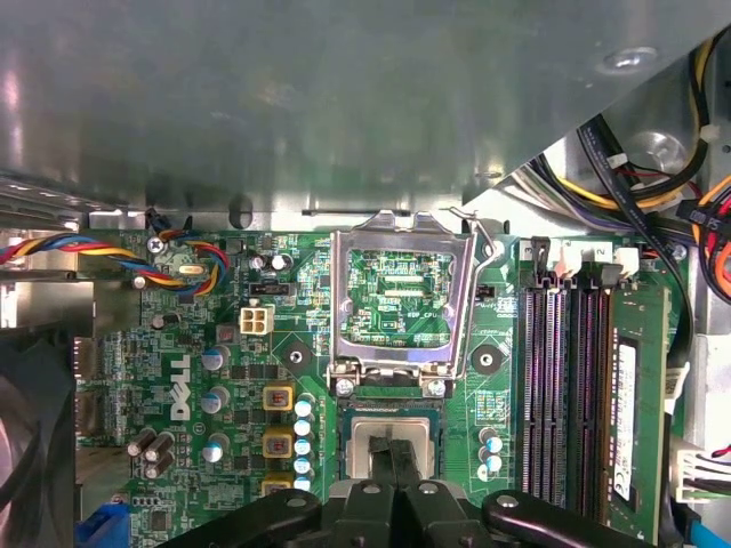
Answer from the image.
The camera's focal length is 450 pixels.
Question: How far back from the lens is the green motherboard at (173, 377)?
Answer: 18.0 cm

Question: Could you tell me how far apart the green module at (625, 401) and the green motherboard at (173, 377) really are?
Answer: 17.0 cm

Question: What is the distance between the camera and the point at (501, 314)?
Answer: 17.9 cm

Question: depth from camera for the round capacitors at (303, 429)
Answer: 17.2 cm

Question: Let me know how far beyond the green module at (625, 401) the point at (709, 437) sits along the viewing direction.
Answer: 3.0 cm

Question: the depth at the point at (418, 363)?
Answer: 17.6 cm

